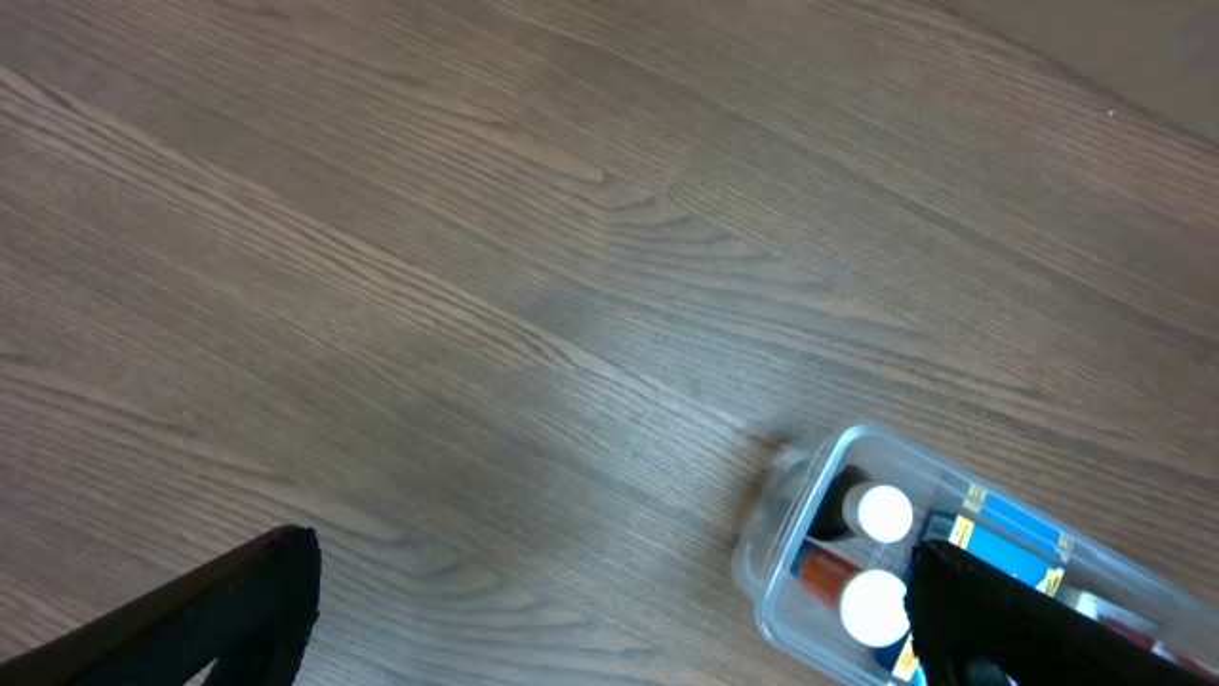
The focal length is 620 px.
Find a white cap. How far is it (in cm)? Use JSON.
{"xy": [869, 603], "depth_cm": 28.9}
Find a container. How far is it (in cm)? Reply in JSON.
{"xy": [1052, 542], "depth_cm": 36.3}
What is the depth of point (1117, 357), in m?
0.47
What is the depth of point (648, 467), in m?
0.42
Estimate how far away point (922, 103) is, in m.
0.48
